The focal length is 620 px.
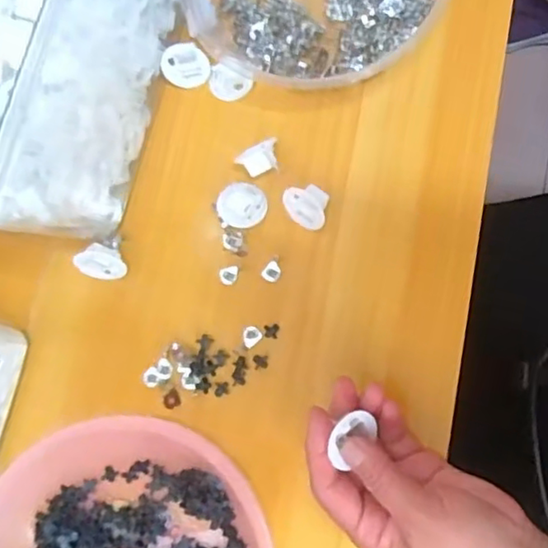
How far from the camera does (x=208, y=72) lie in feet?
1.51

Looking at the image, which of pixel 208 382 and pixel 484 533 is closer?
pixel 484 533

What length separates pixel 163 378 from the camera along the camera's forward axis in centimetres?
44.3

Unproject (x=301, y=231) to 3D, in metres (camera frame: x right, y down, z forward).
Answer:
(0.022, -0.030, 0.427)

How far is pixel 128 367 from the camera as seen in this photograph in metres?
0.45

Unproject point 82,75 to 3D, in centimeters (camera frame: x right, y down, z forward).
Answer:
(-11.9, -13.1, 42.8)

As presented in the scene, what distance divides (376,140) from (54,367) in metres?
0.27

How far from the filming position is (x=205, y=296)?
1.455 feet

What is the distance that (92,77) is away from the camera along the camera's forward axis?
426 mm

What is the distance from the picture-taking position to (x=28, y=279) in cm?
48.7

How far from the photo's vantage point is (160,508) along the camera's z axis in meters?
0.43

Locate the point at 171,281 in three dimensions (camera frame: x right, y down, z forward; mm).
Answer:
(-66, 3, 454)

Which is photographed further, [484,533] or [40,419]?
[40,419]

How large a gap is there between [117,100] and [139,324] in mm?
151

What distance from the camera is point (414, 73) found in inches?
15.65

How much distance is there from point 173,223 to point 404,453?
226 millimetres

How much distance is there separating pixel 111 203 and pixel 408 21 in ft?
0.81

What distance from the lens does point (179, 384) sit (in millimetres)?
436

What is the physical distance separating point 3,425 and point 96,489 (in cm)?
7.9

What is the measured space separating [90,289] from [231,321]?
0.10 metres
